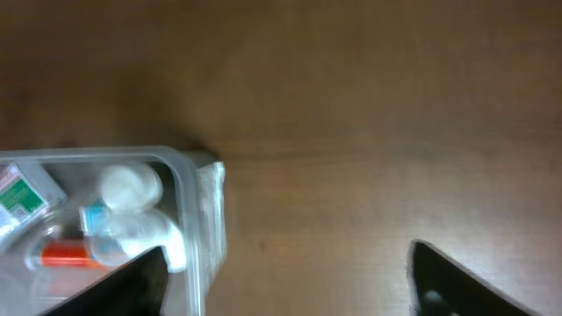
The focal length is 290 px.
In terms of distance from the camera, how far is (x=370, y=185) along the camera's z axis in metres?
0.267

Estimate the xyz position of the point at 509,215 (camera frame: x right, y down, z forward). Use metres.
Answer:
(0.209, 0.053, 0.254)

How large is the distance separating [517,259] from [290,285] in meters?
0.212

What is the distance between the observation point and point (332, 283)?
28.2cm

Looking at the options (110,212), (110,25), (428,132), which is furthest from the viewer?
(110,25)

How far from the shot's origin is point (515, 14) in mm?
237

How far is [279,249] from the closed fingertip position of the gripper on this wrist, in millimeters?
199

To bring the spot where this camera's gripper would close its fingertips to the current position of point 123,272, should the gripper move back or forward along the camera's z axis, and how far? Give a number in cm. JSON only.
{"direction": "back", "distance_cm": 2.1}

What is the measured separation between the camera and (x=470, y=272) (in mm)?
264

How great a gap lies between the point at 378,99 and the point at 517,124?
4.73 inches

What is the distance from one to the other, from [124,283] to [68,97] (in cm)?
30.5

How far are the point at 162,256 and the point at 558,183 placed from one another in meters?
0.322

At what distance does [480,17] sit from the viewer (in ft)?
0.791

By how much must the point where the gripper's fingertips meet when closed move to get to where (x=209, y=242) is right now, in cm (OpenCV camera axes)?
(-5.5, 3.4, 13.5)

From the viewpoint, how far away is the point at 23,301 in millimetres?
330

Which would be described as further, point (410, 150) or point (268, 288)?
point (268, 288)

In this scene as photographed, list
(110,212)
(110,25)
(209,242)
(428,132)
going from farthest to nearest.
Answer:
(110,25)
(428,132)
(209,242)
(110,212)

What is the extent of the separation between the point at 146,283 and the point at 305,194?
0.671 ft

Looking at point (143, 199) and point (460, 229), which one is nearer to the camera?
point (143, 199)

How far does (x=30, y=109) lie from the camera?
304mm

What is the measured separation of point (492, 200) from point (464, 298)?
0.240m

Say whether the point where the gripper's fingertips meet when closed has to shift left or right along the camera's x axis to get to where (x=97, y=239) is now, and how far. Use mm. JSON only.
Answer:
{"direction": "left", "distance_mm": 102}

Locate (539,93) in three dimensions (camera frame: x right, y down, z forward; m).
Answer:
(0.223, -0.054, 0.241)

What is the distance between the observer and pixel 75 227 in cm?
31.0

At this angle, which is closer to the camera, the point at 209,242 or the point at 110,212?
the point at 110,212

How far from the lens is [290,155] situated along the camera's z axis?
0.273 metres

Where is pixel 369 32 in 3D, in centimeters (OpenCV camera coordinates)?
(8.1, -11.2, 25.3)
